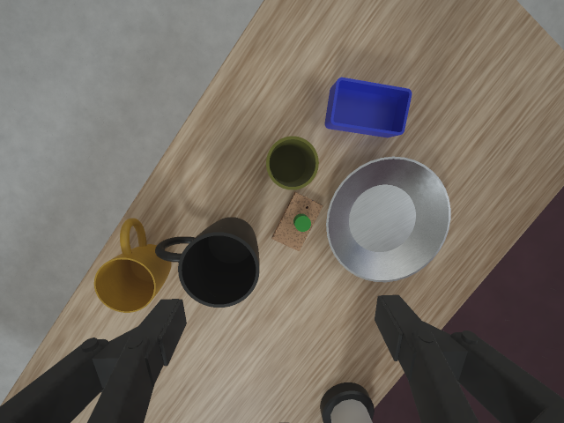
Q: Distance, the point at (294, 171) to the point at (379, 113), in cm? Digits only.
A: 14
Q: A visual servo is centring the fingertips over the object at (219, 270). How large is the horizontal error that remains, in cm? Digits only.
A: 7
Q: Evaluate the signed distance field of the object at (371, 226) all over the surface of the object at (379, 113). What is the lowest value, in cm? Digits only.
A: 3
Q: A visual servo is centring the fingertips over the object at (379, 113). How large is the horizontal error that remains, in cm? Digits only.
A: 19
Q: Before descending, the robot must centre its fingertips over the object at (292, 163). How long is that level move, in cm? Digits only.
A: 7
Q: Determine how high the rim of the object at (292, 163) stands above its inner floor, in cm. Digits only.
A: 6
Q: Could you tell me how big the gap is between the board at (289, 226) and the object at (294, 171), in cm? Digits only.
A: 1
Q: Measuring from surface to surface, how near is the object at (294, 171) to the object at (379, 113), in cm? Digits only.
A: 4
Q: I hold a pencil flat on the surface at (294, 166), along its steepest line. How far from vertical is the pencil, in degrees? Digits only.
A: 90
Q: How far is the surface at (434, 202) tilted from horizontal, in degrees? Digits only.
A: 33
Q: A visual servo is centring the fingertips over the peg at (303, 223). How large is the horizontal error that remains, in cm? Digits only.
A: 5
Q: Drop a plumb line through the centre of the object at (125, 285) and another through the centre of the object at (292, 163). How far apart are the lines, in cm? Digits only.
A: 25
